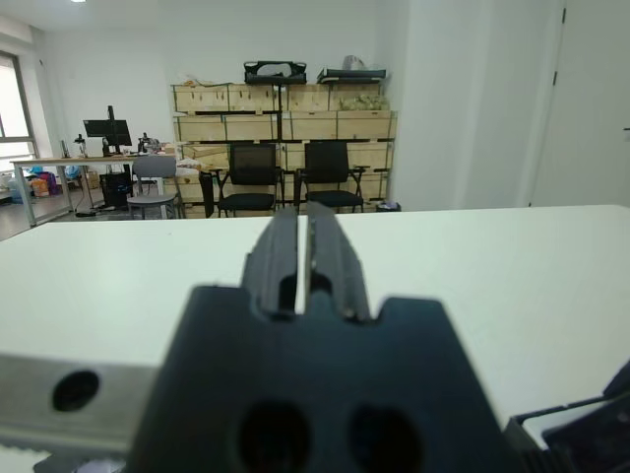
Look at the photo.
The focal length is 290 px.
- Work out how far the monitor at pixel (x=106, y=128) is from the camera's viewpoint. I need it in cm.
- It's roughly 321.1 cm from the lens.
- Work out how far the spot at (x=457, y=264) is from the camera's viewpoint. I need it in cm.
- It's roughly 42.7 cm from the lens.
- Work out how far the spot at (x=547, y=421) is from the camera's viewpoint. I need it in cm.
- It's roughly 14.8 cm from the lens.
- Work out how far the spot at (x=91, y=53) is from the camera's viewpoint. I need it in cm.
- It's roughly 372.3 cm from the lens.
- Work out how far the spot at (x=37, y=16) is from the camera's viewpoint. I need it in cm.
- It's roughly 355.2 cm from the lens.
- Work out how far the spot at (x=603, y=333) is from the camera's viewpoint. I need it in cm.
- It's roughly 26.2 cm from the lens.
